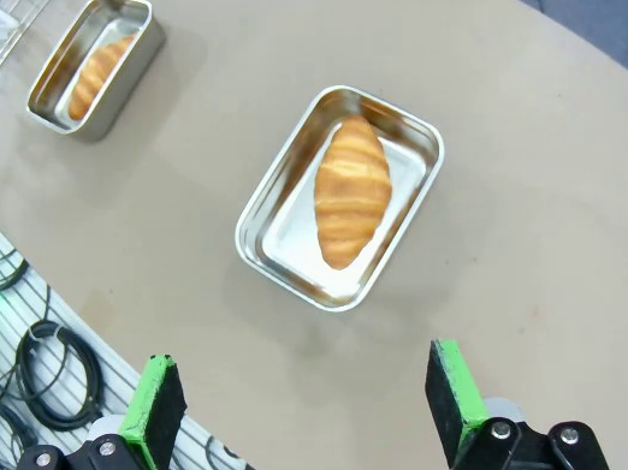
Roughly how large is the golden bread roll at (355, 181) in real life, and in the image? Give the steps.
Physical size ≈ 12.5 cm
Opposite edges: (323, 257), (375, 134)
Size in pixels = √((375 - 323)² + (257 - 134)²) = 134 px
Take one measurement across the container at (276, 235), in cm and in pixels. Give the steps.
Physical size ≈ 13.7 cm
Opposite edges: (275, 157), (402, 232)
Size in pixels = √((402 - 275)² + (232 - 157)²) = 147 px
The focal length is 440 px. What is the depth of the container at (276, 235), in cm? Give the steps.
Distance from the camera = focal length · physical size / size in pixels = 440 · 13.7 / 147 = 41.0 cm
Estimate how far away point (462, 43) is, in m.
0.414
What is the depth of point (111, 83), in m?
0.433
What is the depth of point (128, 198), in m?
0.470
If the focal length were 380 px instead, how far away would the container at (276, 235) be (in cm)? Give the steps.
Distance from the camera = focal length · physical size / size in pixels = 380 · 13.7 / 147 = 35.4 cm
